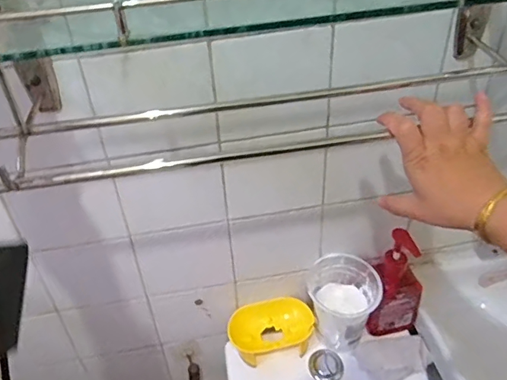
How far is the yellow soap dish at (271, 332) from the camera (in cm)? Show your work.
Endpoints: (227, 328), (315, 328)
True span ≈ 16.0 cm
Apparent span = 315 - 227 = 88 px
Focal length ≈ 450 px
Depth = focal length * true span / apparent span = 450 * 16.0 / 88 = 81.8 cm
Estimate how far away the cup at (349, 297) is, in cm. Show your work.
Endpoints: (344, 253), (344, 351)
True span ≈ 17.2 cm
Apparent span = 351 - 253 = 98 px
Depth = focal length * true span / apparent span = 450 * 17.2 / 98 = 79.0 cm
